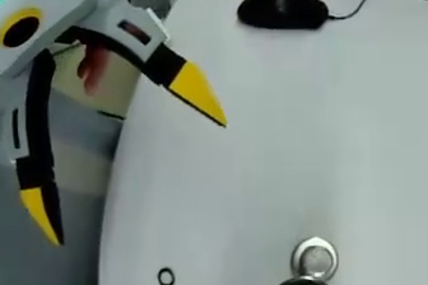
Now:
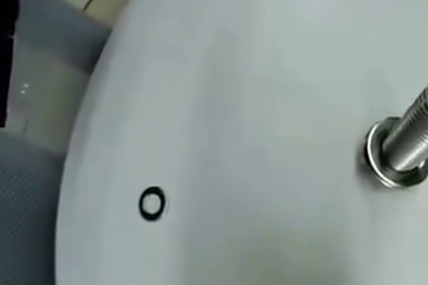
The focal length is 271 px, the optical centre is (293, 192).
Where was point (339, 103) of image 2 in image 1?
[285, 218]
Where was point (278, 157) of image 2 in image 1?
[243, 255]
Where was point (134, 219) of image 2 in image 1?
out of view
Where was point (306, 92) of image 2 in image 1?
[263, 208]
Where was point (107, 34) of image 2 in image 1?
[120, 127]
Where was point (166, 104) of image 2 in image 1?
[171, 209]
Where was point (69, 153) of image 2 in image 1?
[103, 230]
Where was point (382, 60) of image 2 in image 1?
[323, 177]
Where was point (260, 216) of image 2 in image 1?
out of view
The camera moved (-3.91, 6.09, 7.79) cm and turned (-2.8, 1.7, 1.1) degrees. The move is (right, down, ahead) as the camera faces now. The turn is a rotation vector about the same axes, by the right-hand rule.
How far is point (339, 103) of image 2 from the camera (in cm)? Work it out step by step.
Match in image 1: (285, 218)
Lens distortion: too large to triangulate
Estimated depth ≈ 14.6 cm
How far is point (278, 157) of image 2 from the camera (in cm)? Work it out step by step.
Match in image 1: (243, 255)
Lens distortion: small
With the camera's turn undone = (243, 255) rotated by (2.8, -1.7, -1.1) degrees = (236, 243)
Shift in y = 243 - 157 = 86 px
Pixels from centre = 243 - 192 = 51 px
Depth = (focal length · move down - pixels from centre · move ahead) / shift = (271 · 6.09 - 51 · 7.79) / 86 = (1650.39 - 397.29) / 86 = 1253.1 / 86 = 14.6 cm
